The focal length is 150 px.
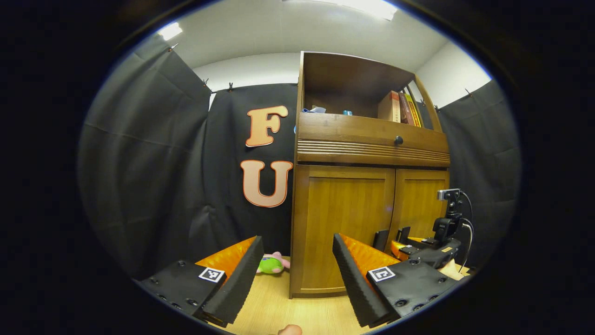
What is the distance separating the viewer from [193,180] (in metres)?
0.72

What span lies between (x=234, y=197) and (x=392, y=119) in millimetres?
1027

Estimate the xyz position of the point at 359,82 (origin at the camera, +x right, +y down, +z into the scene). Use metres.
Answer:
(0.353, -0.564, 0.653)

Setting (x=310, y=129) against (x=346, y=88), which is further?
(x=346, y=88)

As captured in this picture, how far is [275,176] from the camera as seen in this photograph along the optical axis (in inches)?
34.34

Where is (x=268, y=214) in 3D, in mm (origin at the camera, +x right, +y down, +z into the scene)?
(-176, 316, 867)

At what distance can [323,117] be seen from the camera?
1.243 feet

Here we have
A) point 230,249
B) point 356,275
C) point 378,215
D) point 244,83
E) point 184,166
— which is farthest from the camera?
point 244,83

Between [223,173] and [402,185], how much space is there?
3.122 ft

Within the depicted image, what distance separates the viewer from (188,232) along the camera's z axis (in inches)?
24.28

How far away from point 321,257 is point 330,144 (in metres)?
0.36

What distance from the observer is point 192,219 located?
2.196 ft

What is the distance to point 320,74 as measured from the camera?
0.65 metres

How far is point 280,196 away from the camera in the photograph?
85.5 centimetres

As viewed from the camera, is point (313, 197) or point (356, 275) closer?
point (356, 275)

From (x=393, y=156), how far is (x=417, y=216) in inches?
9.77

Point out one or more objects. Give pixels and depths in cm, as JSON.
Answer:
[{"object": "door handles", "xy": [381, 239], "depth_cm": 32.7}, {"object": "shoe cabinet", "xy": [367, 186], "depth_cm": 36.2}]

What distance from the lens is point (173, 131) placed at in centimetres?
58.3
